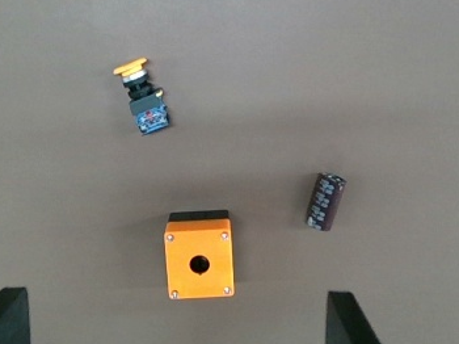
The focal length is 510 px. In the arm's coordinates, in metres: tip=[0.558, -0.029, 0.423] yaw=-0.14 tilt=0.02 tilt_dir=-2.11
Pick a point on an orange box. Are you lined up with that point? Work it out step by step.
Orange box: pixel (199, 235)
Where the gripper would land: (206, 120)
Gap right in the image ≈ -0.007 m
Gap up in the image ≈ -0.117 m
Image right, in the arm's axes = (cos(yaw), sin(yaw)) = (cos(-0.14), sin(-0.14)) = (0.990, -0.140)
Image up, in the arm's axes = (-sin(yaw), cos(yaw)) = (0.140, 0.990)
Move = gap right × image right + gap up × image up = -0.007 × (0.990, -0.140) + (-0.117) × (0.140, 0.990) = (-0.023, -0.115) m
New position = tip + move = (0.558, -0.029) + (-0.023, -0.115) = (0.535, -0.144) m
Distance to move = √((-0.023)² + (-0.115)²) = 0.117 m
Lined up (within 0.02 m)? 0.117 ≥ 0.02, so no
